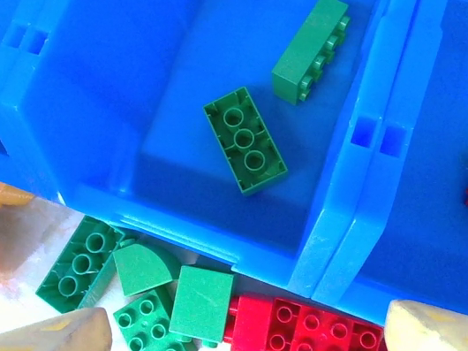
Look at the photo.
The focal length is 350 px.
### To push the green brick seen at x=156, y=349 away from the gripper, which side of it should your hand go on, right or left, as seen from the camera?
right

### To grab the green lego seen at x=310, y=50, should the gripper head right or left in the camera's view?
right

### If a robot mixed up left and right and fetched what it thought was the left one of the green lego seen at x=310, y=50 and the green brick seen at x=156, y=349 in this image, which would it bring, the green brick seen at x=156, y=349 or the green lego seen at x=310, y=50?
the green lego

